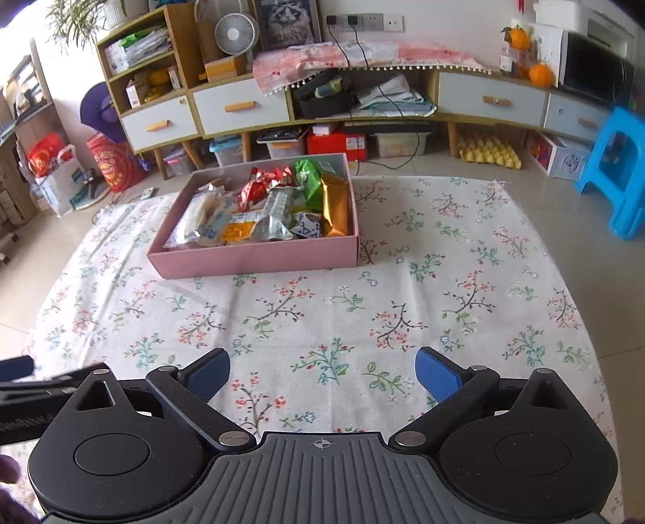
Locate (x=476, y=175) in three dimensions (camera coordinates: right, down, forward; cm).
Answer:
(59.4, -39.5, 101.3)

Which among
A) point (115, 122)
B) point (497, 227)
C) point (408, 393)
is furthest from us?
point (115, 122)

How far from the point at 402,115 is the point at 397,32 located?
453 millimetres

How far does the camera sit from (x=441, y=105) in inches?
35.88

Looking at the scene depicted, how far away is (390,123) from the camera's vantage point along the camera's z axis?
1002 mm

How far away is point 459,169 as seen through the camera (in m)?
1.044

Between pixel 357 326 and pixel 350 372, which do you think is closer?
pixel 350 372

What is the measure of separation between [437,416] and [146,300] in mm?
369

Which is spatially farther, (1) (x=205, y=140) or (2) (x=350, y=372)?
(1) (x=205, y=140)

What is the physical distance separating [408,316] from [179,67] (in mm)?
1186

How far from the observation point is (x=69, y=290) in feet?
1.202

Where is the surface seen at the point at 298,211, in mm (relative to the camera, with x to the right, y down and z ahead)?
(-32, -86, 380)

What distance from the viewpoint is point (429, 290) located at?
0.305m

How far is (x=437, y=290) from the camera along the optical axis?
304 millimetres

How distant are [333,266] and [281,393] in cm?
15.2

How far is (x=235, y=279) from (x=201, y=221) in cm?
8.6

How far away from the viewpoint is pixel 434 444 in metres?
0.055

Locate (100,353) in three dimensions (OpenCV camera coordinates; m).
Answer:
(-0.273, 0.093, 0.287)

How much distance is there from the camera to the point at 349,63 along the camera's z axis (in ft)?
2.748

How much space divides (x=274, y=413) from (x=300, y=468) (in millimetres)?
209

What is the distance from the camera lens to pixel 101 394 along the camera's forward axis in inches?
2.71

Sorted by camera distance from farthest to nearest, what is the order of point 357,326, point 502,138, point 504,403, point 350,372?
1. point 502,138
2. point 357,326
3. point 350,372
4. point 504,403

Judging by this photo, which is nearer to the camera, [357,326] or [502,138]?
[357,326]
